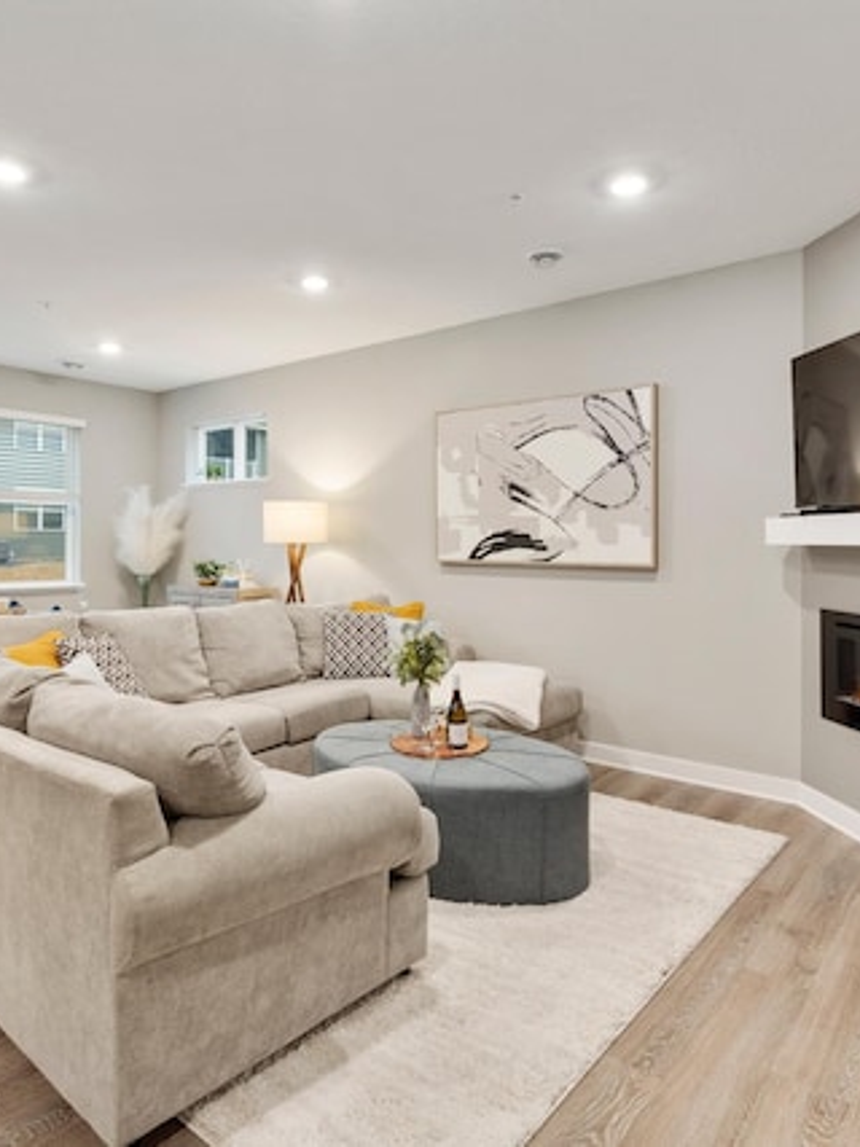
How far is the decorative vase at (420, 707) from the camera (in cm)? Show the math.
Opposite edges: (421, 683), (420, 738)
Actual span ≈ 21.7 cm
Span in the image = √((421 - 420)² + (738 - 683)²) = 55 px
Focal length ≈ 770 px
Depth = focal length · actual span / span in the image = 770 · 21.7 / 55 = 303.8 cm
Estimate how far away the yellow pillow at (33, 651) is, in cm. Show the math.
Opposite edges: (2, 651), (59, 658)
Actual span ≈ 26.2 cm
Span in the image = √((59 - 2)² + (658 - 651)²) = 57 px
Depth = focal length · actual span / span in the image = 770 · 26.2 / 57 = 353.9 cm
